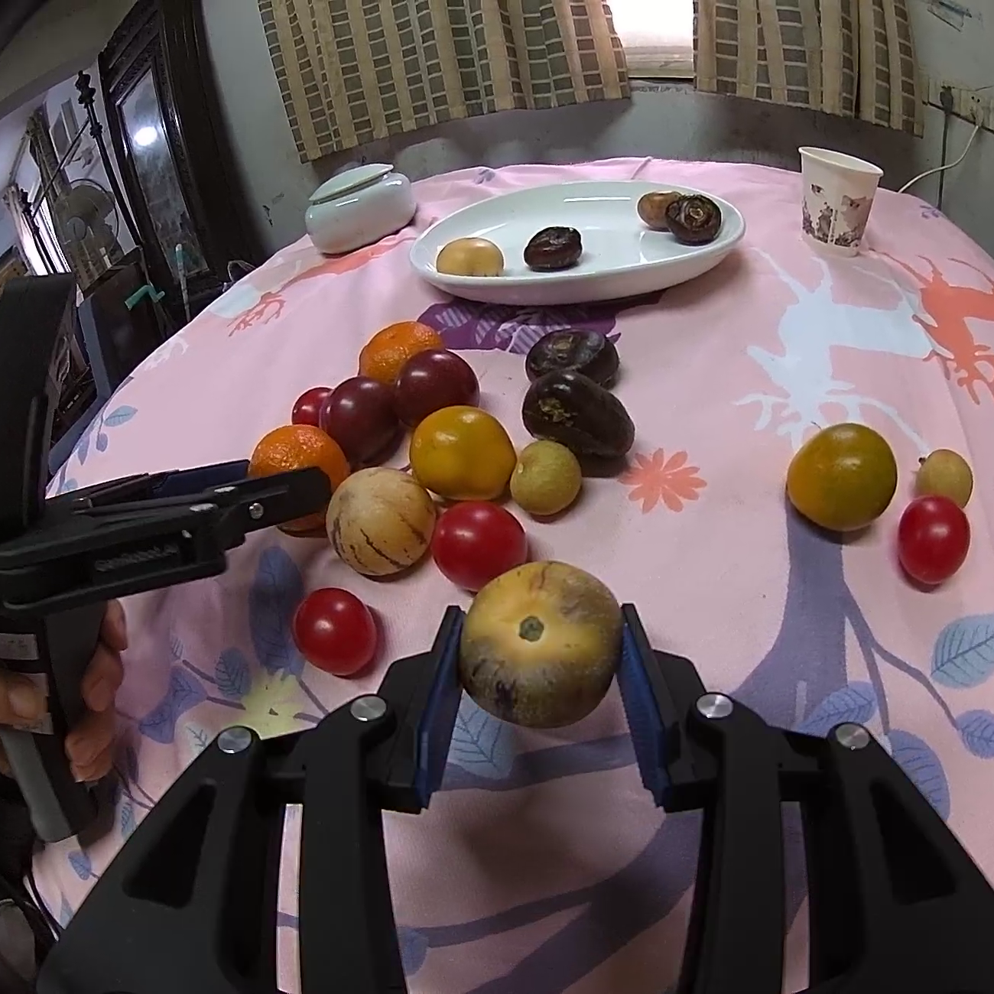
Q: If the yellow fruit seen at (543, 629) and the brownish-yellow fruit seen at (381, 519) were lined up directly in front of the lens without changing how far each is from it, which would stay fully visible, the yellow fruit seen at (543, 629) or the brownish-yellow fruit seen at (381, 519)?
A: The yellow fruit.
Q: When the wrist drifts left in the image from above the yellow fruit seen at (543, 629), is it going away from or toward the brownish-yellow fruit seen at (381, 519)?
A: Toward.
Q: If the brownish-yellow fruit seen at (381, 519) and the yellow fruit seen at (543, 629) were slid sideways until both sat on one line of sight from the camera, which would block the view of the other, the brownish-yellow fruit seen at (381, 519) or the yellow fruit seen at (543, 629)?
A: The yellow fruit.
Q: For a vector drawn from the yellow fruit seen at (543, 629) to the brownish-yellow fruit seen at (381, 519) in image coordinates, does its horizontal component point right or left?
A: Left.
